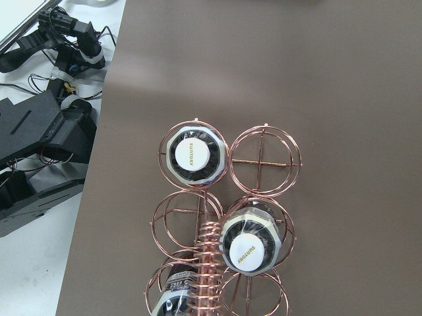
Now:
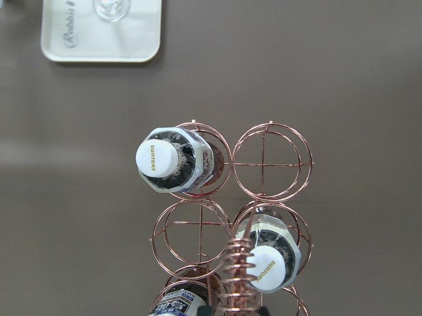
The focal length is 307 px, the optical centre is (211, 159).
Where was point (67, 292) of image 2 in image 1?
[158, 272]
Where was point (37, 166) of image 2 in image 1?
[136, 116]
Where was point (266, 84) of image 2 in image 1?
out of view
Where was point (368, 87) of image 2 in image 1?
out of view
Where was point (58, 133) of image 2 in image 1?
[166, 80]
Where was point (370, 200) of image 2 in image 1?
out of view
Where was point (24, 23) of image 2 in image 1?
out of view
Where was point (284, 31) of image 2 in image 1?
out of view
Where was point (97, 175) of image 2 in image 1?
hidden
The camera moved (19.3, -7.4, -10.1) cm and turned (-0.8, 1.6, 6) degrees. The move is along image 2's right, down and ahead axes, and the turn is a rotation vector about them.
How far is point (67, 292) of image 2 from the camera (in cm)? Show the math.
Match in image 1: (158, 272)
Lens distortion: small
Without the rotation = (158, 272) rotated by (0.8, -1.6, -6) degrees = (161, 273)
Disparity in x = 161 - 67 = 94 px
Pixels from centre = 161 - 211 = -50 px
Depth = (focal length * move right - pixels from centre * move ahead) / disparity = (307 * 19.3 - (-50) * (-10.1)) / 94 = (5925.1 - 505) / 94 = 5420.1 / 94 = 57.7 cm
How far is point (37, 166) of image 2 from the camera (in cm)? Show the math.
Match in image 1: (136, 116)
Lens distortion: small
Without the rotation = (136, 116) rotated by (0.8, -1.6, -6) degrees = (122, 120)
Disparity in x = 122 - 37 = 85 px
Pixels from centre = 122 - 211 = -89 px
Depth = (focal length * move right - pixels from centre * move ahead) / disparity = (307 * 19.3 - (-89) * (-10.1)) / 85 = (5925.1 - 898.9) / 85 = 5026.2 / 85 = 59.1 cm
